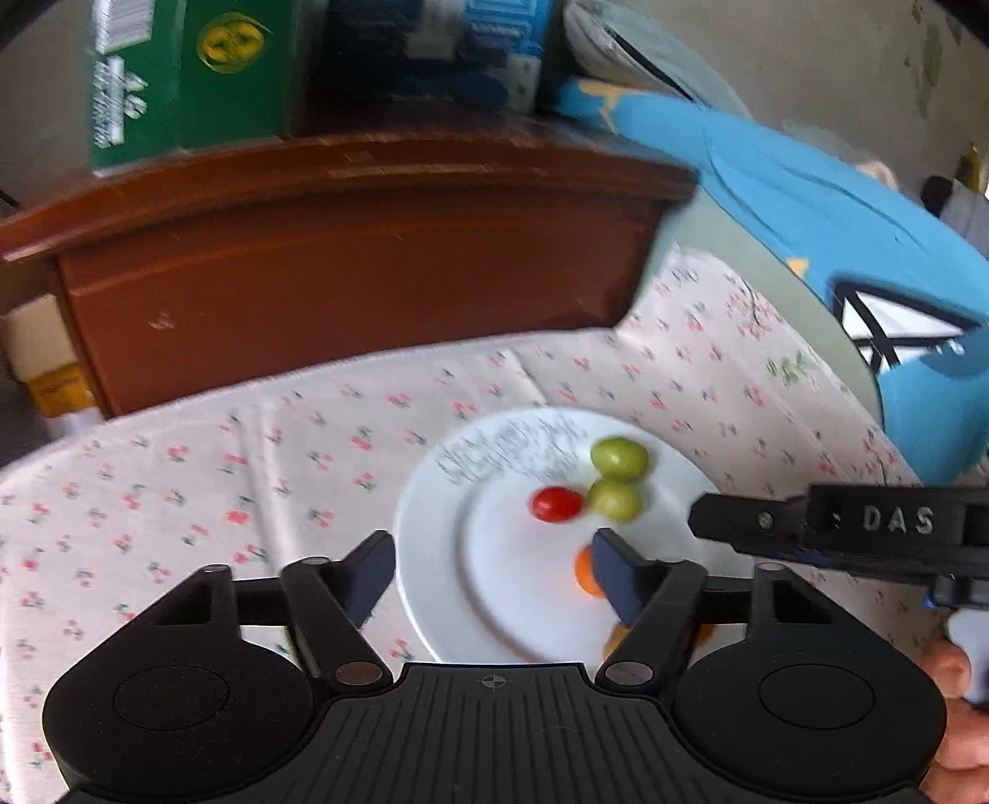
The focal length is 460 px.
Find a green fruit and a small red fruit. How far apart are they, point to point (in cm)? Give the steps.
Green fruit: at (619, 459), depth ≈ 26.6 cm
Small red fruit: at (554, 503), depth ≈ 24.6 cm
Offset in the image plane ≈ 4.7 cm
Depth offset = 26.6 - 24.6 = 2.0 cm
Distance = sqrt(offset in the image plane^2 + depth offset^2) = sqrt(4.7^2 + 2.0^2) = 5.1 cm
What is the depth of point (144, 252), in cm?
19.0
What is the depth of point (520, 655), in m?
0.193
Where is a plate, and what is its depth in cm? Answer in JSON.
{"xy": [489, 590], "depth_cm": 21.8}
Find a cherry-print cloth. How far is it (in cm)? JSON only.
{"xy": [255, 478], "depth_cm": 24.3}
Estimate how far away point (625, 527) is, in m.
0.259
